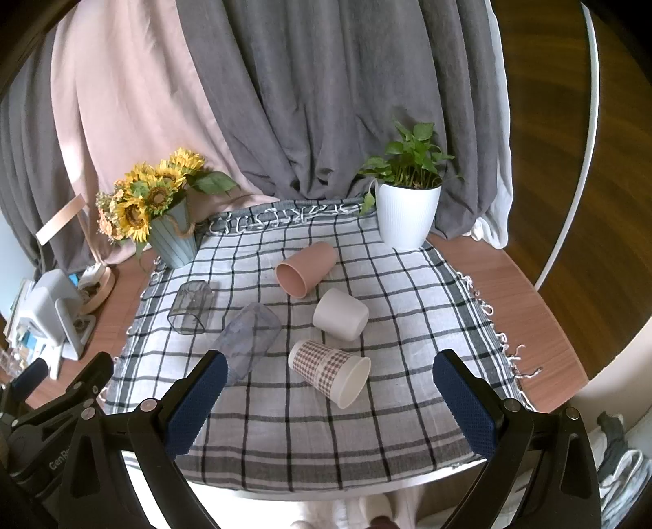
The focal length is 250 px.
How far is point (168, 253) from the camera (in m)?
0.51
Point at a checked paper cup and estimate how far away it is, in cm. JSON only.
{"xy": [330, 372], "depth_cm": 27.9}
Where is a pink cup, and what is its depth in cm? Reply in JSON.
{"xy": [306, 269], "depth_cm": 42.1}
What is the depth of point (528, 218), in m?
0.41
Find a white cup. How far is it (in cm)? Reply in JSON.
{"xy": [340, 313], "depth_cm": 35.3}
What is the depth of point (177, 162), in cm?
42.6
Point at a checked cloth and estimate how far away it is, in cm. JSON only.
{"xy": [285, 427], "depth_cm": 28.4}
